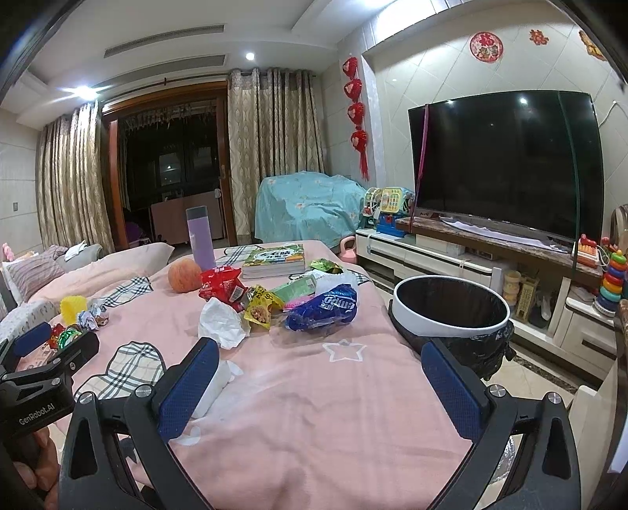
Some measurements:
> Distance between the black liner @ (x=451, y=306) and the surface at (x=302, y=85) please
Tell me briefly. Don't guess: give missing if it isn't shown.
About 3.00 m apart.
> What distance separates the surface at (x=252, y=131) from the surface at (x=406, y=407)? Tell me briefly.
About 2.75 m apart.
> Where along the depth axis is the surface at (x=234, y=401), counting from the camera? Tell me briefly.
0.23 m or so.
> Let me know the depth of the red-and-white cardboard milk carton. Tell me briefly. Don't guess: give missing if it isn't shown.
missing
